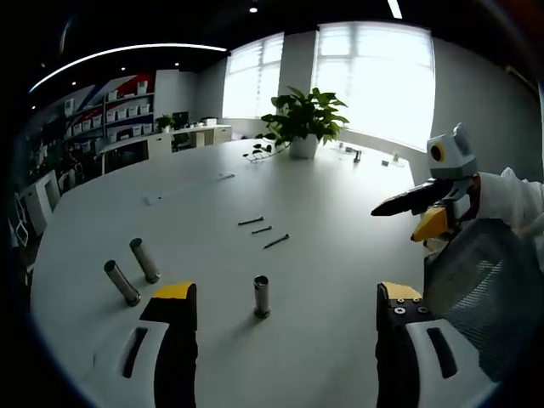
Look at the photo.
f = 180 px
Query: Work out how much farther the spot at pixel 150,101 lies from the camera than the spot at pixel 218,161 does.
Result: The spot at pixel 150,101 is farther by 255.8 centimetres.
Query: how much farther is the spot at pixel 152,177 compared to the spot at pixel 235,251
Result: I'd say 25.4 centimetres.
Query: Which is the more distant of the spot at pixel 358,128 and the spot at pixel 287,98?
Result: The spot at pixel 358,128 is further away.
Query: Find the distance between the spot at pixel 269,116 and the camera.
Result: The spot at pixel 269,116 sits about 76.8 centimetres away.
